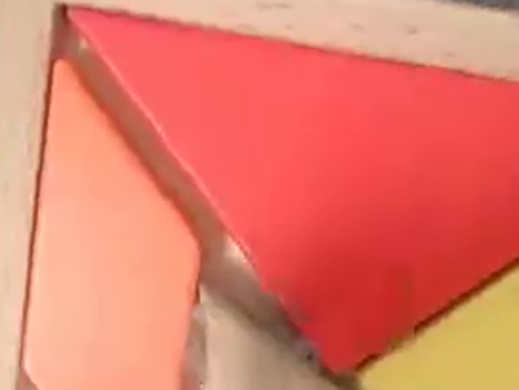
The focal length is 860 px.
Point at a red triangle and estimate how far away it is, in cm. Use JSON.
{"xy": [378, 186], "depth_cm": 13.6}
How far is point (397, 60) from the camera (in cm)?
13.0
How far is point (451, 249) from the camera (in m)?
0.137
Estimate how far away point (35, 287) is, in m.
0.144
